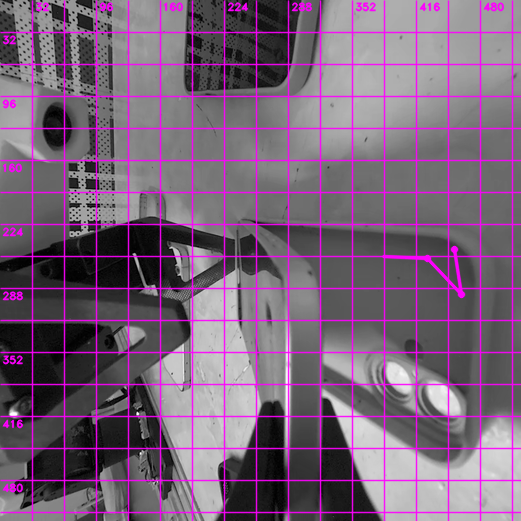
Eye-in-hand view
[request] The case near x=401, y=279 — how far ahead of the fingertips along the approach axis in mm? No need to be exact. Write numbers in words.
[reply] Thirty-six millimetres
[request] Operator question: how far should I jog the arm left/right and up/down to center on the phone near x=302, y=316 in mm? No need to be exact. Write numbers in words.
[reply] Three millimetres right, then forty-seven millimetres up
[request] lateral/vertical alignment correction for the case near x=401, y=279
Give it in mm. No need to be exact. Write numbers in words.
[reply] Forty-five millimetres right, then twenty-eight millimetres up
